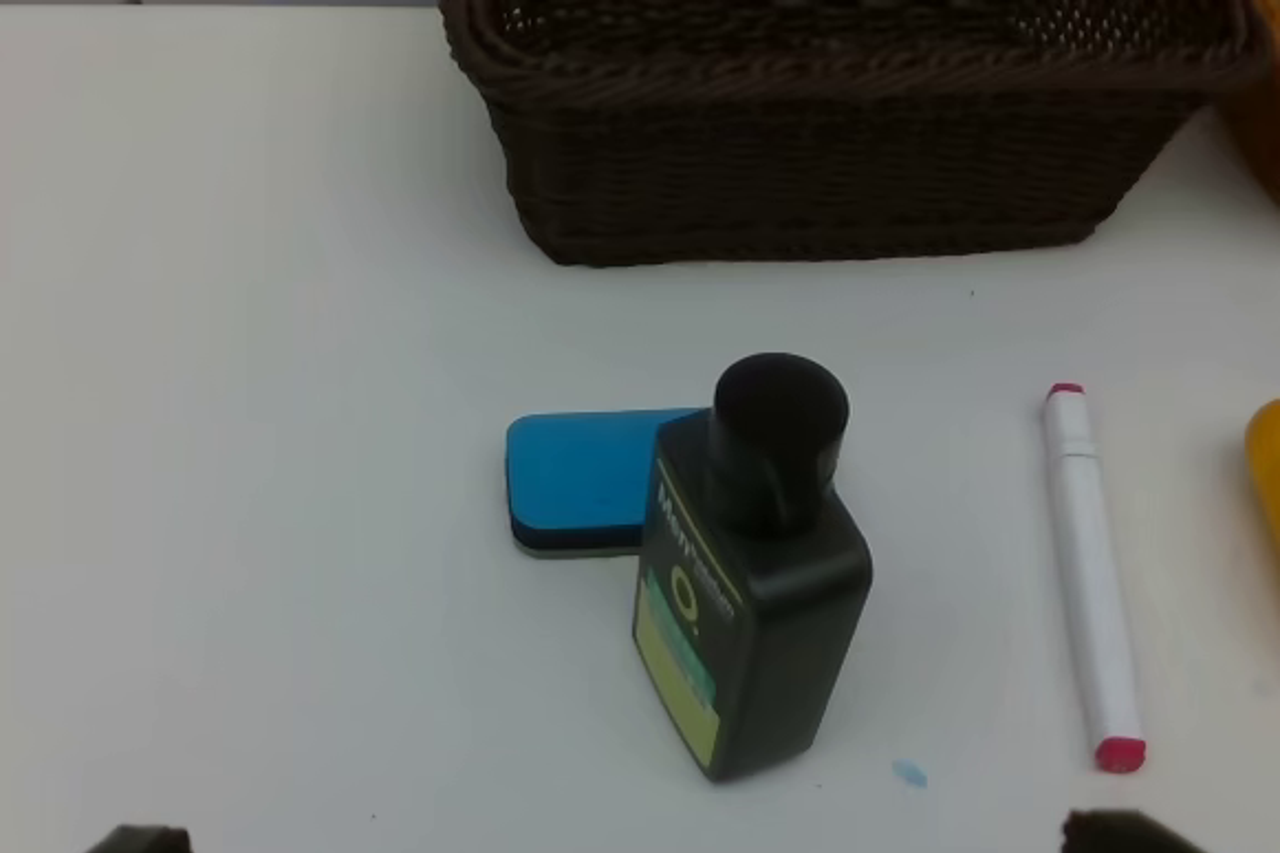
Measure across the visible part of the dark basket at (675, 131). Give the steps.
Physical size ≈ 24.6 cm
Edges: (499, 133), (1173, 133)
Size in the image = 1173 - 499 = 674 px
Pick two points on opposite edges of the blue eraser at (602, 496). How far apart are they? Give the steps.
Physical size ≈ 4.9 cm
Edges: (600, 413), (605, 552)
Size in the image = √((605 - 600)² + (552 - 413)²) = 139 px
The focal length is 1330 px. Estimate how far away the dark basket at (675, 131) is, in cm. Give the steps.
Distance = focal length · physical size / size in the image = 1330 · 24.6 / 674 = 48.5 cm
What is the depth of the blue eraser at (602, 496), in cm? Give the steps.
Distance = focal length · physical size / size in the image = 1330 · 4.9 / 139 = 46.9 cm
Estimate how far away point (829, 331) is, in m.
0.52
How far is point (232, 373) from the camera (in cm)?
48.3
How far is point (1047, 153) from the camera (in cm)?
49.2
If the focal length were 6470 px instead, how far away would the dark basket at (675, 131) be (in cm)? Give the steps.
Distance = focal length · physical size / size in the image = 6470 · 24.6 / 674 = 236.1 cm
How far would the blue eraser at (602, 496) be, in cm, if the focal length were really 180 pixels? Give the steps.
Distance = focal length · physical size / size in the image = 180 · 4.9 / 139 = 6.3 cm
